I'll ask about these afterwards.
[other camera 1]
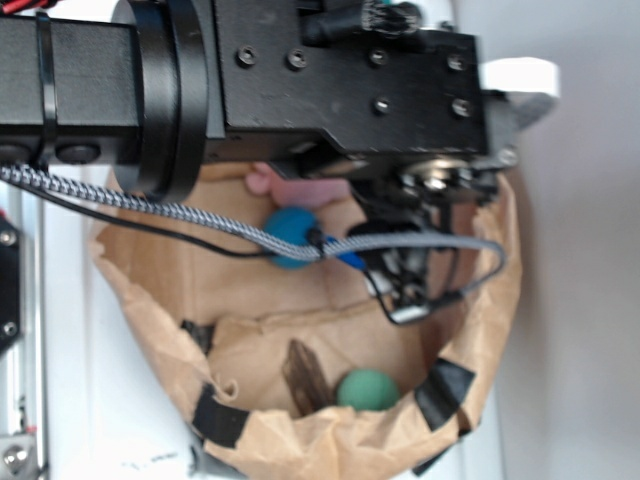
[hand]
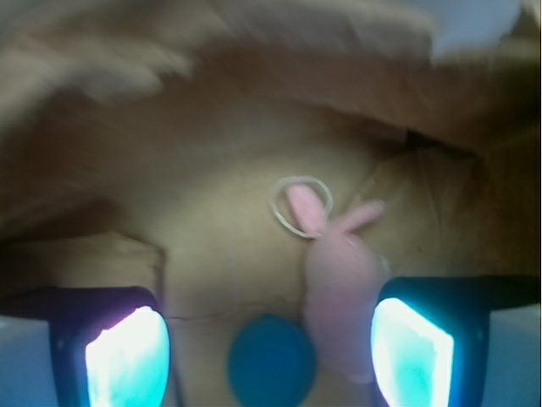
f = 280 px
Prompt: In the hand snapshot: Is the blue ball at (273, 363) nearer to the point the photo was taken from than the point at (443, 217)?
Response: Yes

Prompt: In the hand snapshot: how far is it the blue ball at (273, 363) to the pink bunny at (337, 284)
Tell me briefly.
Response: roughly 4.2 centimeters

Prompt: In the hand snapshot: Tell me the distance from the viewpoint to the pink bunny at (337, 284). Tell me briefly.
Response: 11.5 centimeters from the camera.

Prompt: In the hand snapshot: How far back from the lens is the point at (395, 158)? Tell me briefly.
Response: Estimated at 14.2 centimeters.

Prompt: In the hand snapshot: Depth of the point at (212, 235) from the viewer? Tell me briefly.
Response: Around 14.4 centimeters.

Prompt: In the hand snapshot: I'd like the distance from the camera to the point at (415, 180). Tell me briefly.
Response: About 14.3 centimeters from the camera.

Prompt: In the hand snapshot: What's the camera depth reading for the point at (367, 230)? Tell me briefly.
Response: Roughly 14.4 centimeters from the viewpoint.

